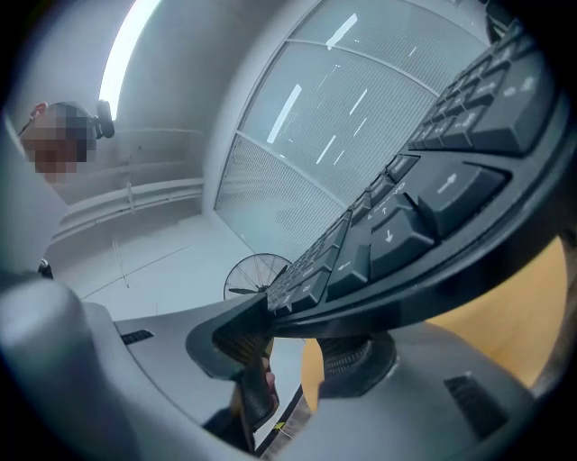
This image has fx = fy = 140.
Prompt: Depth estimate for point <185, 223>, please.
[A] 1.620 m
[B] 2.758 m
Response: A

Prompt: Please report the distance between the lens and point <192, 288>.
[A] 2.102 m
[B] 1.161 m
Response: B

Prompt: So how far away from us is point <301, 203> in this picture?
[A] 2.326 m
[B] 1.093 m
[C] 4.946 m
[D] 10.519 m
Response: B

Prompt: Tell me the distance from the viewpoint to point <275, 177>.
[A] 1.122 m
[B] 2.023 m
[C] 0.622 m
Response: A

